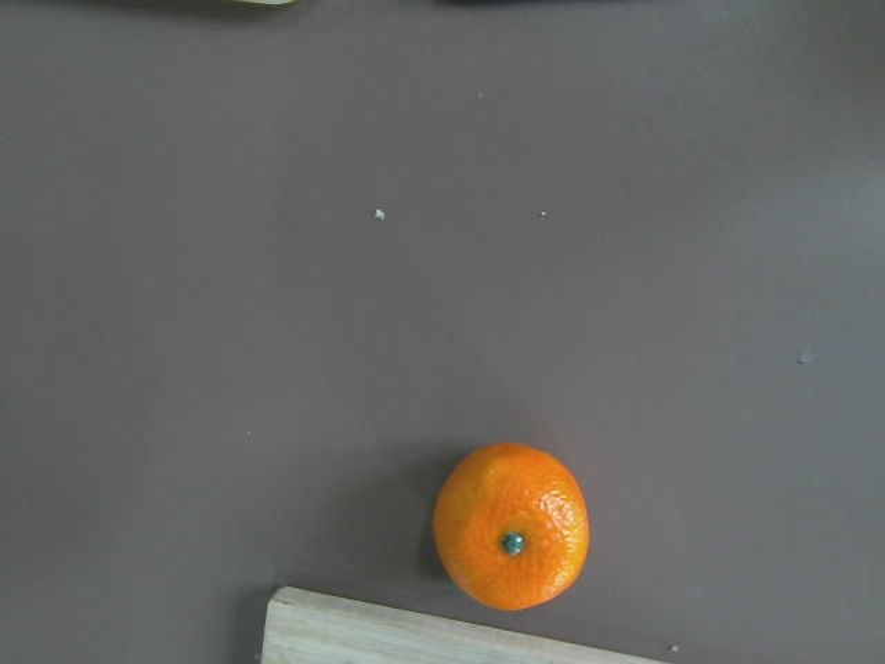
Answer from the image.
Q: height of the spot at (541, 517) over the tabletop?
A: 53 mm
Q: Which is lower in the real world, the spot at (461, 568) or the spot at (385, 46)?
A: the spot at (385, 46)
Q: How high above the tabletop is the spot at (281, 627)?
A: 18 mm
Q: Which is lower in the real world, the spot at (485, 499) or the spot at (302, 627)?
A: the spot at (302, 627)
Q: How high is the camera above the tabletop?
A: 326 mm
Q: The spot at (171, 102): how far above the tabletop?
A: 0 mm
